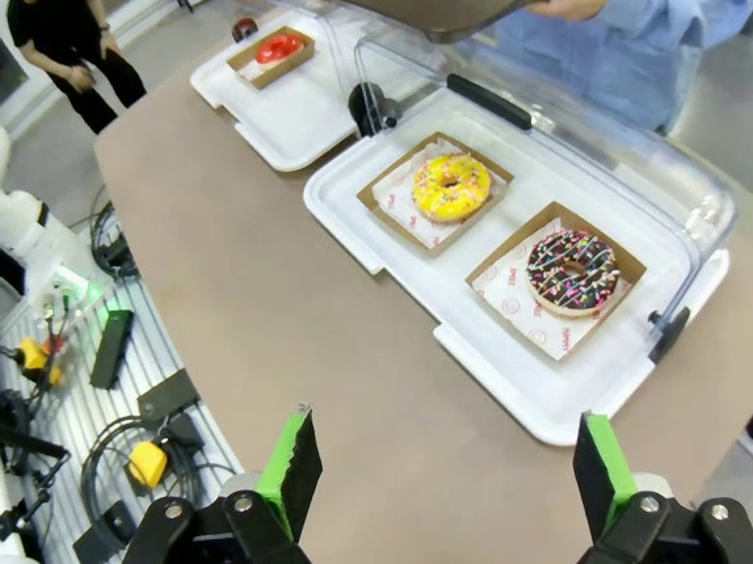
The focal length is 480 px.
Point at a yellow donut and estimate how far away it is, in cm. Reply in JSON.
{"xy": [453, 184], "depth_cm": 55.2}
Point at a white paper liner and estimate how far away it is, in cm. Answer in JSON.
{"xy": [503, 283], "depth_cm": 50.0}
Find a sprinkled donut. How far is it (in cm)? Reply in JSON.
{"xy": [572, 270], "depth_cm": 45.6}
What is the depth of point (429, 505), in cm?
41.0
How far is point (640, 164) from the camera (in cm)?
32.6
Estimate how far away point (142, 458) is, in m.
0.587
